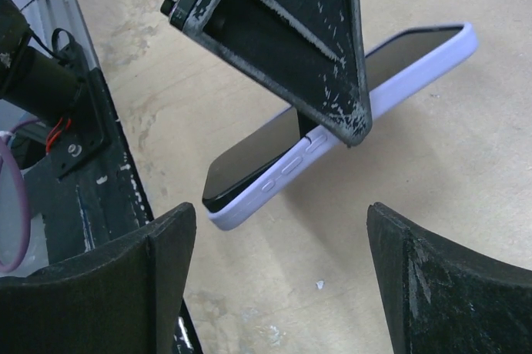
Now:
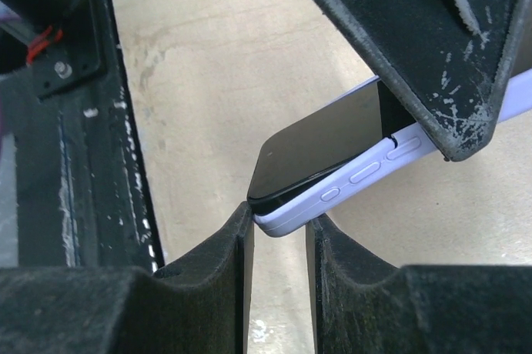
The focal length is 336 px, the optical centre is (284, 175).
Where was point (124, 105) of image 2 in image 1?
[128, 166]
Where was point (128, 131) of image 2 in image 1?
[134, 188]
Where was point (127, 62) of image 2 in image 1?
[126, 131]
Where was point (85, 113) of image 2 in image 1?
[97, 181]
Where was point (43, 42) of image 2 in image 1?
[57, 132]
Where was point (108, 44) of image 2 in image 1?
[108, 120]
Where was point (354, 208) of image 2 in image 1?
[336, 203]
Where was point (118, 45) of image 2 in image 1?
[117, 119]
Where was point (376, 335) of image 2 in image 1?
on the gripper
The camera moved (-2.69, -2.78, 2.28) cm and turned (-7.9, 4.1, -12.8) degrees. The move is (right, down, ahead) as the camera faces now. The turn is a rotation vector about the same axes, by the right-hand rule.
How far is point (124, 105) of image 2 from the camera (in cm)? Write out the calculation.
In image 1: (128, 166)
Lens distortion: small
Corrected for the turn = (128, 166) rotated by (7.9, -4.1, 12.8) degrees = (106, 79)
Parallax in y = 79 - 105 = -26 px
Pixels from centre = 79 - 175 = -96 px
Depth = (focal length * move down - pixels from centre * move ahead) / parallax = (336 * (-2.78) - (-96) * 2.28) / (-26) = (-934.08 - (-218.88)) / (-26) = -715.2 / (-26) = 27.5 cm
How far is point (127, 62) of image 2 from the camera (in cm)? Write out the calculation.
In image 1: (126, 131)
Lens distortion: small
Corrected for the turn = (126, 131) rotated by (7.9, -4.1, 12.8) degrees = (110, 41)
Parallax in y = 41 - 62 = -21 px
Pixels from centre = 41 - 175 = -134 px
Depth = (focal length * move down - pixels from centre * move ahead) / parallax = (336 * (-2.78) - (-134) * 2.28) / (-21) = (-934.08 - (-305.52)) / (-21) = -628.56 / (-21) = 29.9 cm
